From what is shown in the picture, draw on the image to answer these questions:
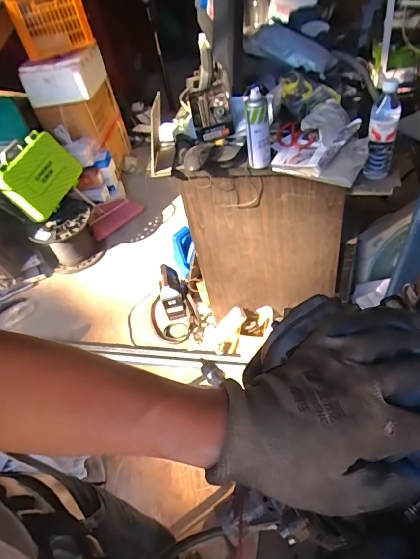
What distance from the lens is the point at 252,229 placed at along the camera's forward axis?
43.12 inches

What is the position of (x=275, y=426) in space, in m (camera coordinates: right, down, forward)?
(0.037, 0.084, 0.215)

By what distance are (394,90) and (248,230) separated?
48.1 centimetres

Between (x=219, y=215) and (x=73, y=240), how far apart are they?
1042 millimetres

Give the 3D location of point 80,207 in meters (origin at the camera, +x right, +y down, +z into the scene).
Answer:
(-0.621, -0.342, 1.850)

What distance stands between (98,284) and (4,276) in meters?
0.44

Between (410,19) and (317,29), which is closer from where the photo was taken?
(317,29)

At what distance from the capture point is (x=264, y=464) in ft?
0.69

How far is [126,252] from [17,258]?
0.52 metres

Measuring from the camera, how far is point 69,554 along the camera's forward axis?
0.38m

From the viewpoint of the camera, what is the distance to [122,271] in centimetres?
198.2

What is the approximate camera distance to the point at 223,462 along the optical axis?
0.22 meters

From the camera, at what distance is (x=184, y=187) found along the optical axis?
104.6 cm

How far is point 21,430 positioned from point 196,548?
1085 millimetres

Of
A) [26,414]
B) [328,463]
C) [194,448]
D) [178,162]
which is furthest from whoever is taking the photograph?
[178,162]

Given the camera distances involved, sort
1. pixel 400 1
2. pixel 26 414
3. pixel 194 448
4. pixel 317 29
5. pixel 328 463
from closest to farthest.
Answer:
pixel 328 463 → pixel 194 448 → pixel 26 414 → pixel 317 29 → pixel 400 1

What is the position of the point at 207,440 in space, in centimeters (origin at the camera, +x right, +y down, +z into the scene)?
(-0.2, 9.7, 22.6)

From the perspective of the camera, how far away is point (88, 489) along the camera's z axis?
50.3 centimetres

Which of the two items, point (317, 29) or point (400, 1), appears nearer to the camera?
point (317, 29)

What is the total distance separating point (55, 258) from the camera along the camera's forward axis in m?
1.92

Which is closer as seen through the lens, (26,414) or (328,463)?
(328,463)

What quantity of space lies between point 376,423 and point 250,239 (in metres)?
0.95

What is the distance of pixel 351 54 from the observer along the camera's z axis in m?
1.21
